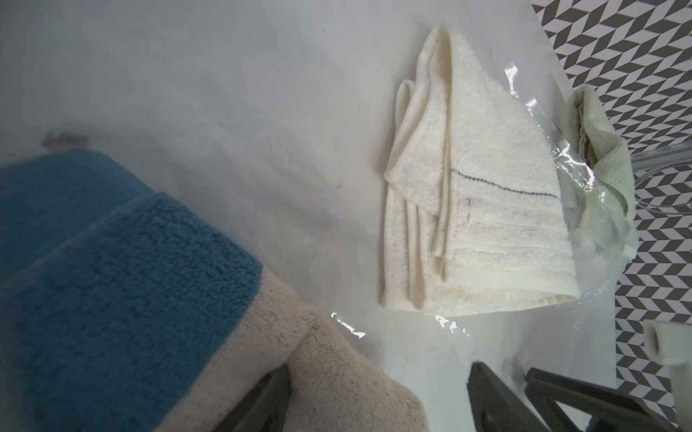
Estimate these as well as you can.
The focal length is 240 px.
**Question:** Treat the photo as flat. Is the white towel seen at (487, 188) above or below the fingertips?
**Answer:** above

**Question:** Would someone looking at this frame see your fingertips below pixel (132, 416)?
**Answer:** no

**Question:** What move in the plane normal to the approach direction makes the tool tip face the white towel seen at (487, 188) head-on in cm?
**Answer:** 9.6 right, 2.9 up

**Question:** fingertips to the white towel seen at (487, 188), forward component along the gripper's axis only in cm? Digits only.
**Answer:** 10.6

